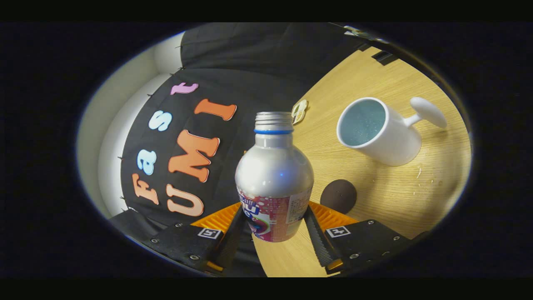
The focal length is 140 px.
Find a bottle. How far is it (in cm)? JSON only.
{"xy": [275, 178], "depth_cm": 8.9}
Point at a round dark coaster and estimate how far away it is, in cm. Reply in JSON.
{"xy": [339, 194], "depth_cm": 19.3}
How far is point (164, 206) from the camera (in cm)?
62.7
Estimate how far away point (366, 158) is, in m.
0.16
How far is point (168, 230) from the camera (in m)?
0.06
